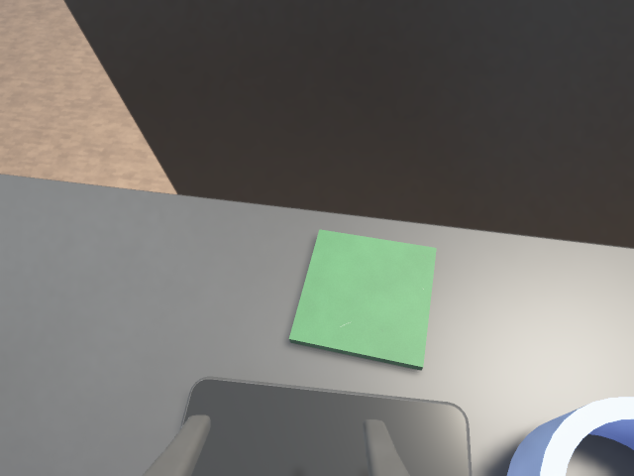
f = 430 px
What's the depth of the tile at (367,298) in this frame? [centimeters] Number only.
26.8
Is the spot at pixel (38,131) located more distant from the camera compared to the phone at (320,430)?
yes
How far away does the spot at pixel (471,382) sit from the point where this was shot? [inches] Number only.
9.6
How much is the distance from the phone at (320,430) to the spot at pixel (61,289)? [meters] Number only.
0.205
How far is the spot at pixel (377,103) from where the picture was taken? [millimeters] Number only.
659
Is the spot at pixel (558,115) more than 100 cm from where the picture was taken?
no
